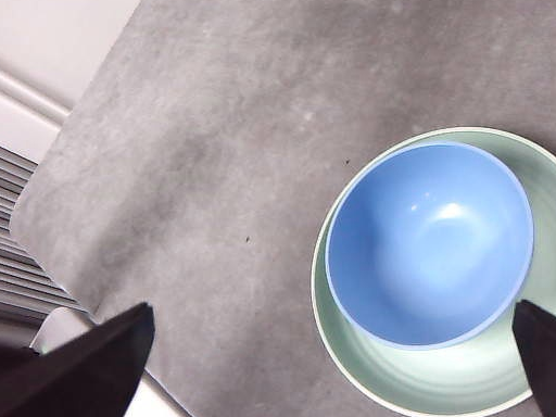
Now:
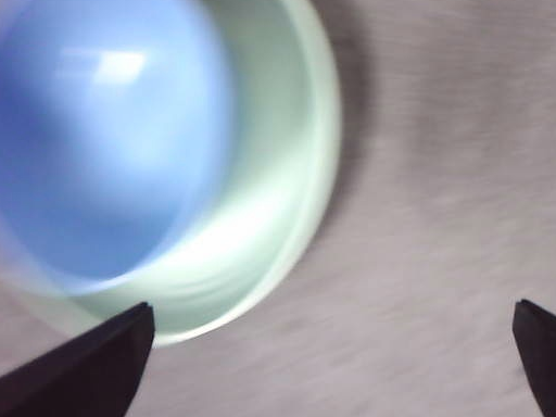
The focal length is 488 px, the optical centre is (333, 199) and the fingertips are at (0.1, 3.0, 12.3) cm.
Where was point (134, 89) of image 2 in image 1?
[448, 231]
